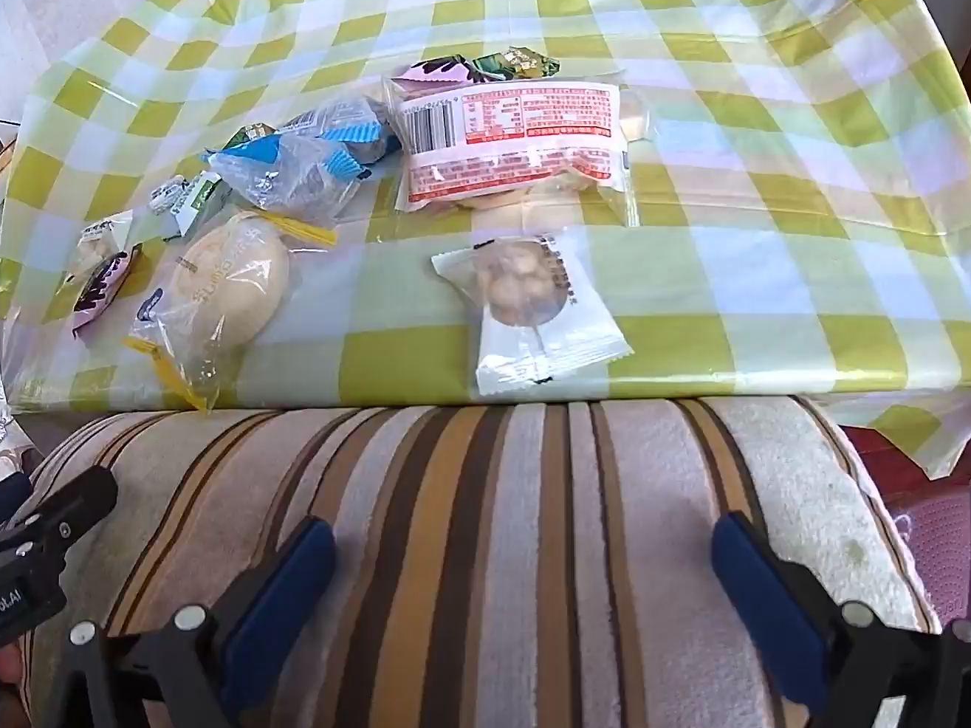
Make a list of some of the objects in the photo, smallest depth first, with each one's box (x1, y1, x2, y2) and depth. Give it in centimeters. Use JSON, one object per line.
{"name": "round bread in wrapper", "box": [127, 213, 289, 409], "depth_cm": 16.2}
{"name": "blue plastic wrapper", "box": [205, 97, 397, 224], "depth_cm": 16.8}
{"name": "red and white food package", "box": [391, 80, 630, 212], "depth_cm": 17.4}
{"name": "white snack packet", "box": [432, 233, 633, 395], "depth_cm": 17.8}
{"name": "green snack packet", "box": [471, 47, 560, 80], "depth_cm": 26.9}

